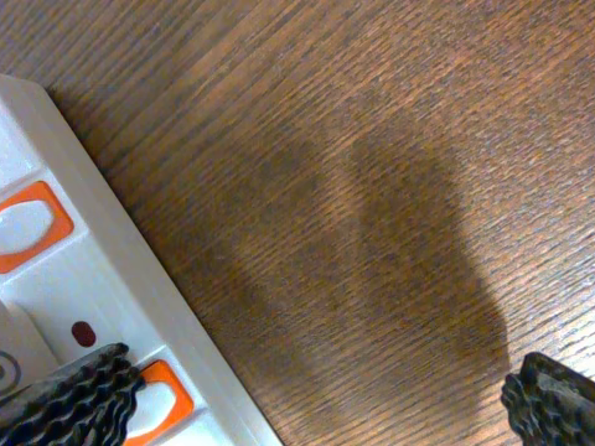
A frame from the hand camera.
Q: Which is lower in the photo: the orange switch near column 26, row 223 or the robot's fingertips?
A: The robot's fingertips are lower in the photo.
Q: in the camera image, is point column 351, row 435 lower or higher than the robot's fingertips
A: Point column 351, row 435 is lower in the camera image.
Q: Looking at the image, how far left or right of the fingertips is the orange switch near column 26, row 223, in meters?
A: 0.076 m left, roughly.
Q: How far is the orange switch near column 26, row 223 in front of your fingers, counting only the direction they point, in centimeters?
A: That'd be 1.9 cm.
